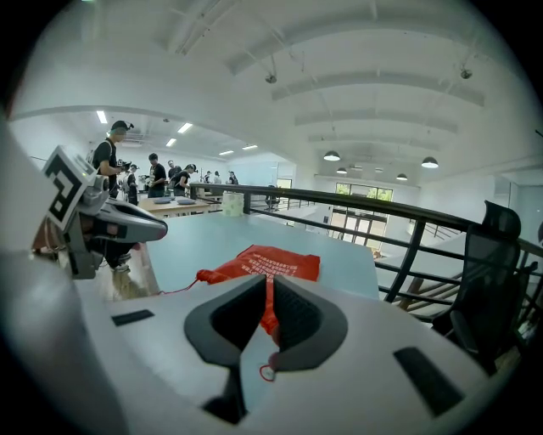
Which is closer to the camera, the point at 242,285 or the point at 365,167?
the point at 242,285

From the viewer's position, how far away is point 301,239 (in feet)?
2.195

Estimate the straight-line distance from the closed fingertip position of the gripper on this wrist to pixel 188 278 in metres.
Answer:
0.319

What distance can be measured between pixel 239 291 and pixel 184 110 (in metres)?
2.719

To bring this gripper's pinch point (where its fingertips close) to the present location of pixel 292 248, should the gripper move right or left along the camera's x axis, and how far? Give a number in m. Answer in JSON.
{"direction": "right", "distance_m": 0.107}

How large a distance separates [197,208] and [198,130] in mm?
4549

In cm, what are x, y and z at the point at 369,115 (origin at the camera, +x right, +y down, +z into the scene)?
(292.8, -286.3, 262.2)

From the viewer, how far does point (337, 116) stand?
316.7 centimetres

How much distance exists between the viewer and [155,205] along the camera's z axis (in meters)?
1.180

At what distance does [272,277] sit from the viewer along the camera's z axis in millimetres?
328

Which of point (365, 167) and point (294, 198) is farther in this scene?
point (365, 167)

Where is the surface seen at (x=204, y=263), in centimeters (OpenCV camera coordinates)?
(-21.6, 16.8, 37.6)

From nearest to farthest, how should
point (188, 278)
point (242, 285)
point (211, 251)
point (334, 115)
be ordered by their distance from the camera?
point (242, 285)
point (188, 278)
point (211, 251)
point (334, 115)

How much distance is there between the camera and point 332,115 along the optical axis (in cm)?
320.3

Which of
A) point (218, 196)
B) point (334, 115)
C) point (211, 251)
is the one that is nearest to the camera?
point (211, 251)

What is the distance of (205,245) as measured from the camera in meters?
0.495

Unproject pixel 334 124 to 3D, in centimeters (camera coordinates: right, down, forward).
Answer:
(218.1, -296.1, 352.6)

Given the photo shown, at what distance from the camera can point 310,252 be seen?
1.723ft

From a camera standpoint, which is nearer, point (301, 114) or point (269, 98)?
point (269, 98)

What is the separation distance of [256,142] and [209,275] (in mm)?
3592

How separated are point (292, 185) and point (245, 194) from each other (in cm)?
448.7

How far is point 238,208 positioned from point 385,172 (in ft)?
21.308

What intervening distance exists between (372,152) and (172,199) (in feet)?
21.964

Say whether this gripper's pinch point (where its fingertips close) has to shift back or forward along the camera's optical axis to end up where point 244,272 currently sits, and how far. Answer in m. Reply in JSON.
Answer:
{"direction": "forward", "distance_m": 0.231}

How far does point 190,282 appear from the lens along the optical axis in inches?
11.21

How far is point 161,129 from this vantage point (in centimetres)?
345.6

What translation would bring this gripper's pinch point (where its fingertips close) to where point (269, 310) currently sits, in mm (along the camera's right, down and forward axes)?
(6, 142, 111)
